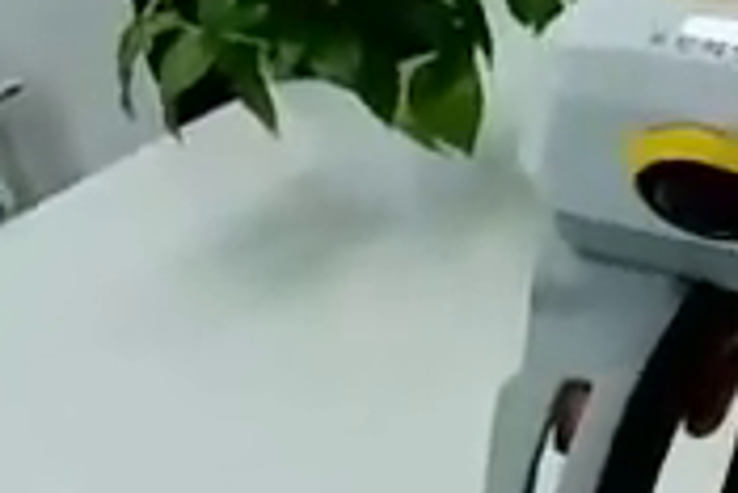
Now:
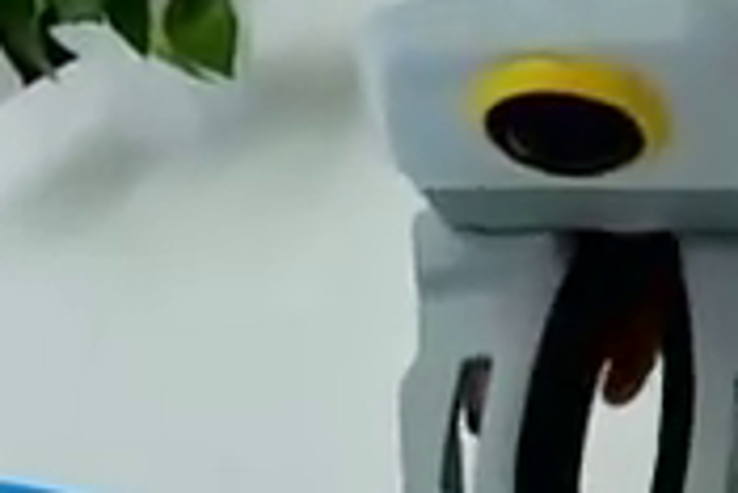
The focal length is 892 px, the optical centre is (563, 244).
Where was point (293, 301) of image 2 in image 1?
hidden
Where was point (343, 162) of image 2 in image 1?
hidden
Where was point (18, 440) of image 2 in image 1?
out of view
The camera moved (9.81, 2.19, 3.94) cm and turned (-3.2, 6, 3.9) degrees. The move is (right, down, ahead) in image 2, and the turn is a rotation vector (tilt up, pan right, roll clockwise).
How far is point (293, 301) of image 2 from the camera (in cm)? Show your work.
Match in image 1: hidden, so can't triangulate
Depth ≈ 41.8 cm
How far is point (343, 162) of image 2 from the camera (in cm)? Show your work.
Match in image 1: hidden, so can't triangulate
Depth ≈ 57.7 cm
